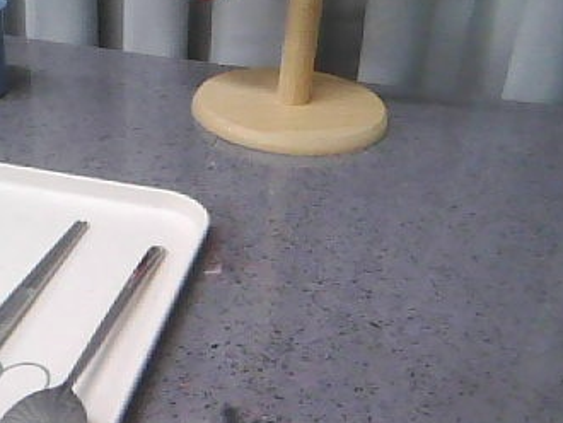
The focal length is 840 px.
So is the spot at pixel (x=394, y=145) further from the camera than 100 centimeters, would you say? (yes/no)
No
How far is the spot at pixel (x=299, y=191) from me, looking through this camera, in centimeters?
54.3
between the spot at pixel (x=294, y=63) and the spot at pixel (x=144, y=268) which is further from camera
spot at pixel (x=294, y=63)
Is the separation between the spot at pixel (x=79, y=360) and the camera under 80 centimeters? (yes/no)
Yes
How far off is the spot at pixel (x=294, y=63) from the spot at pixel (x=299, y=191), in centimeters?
13.5
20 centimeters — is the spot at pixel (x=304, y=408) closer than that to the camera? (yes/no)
No
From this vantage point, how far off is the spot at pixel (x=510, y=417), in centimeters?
37.2
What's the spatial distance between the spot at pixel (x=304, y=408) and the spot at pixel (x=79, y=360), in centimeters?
10.0
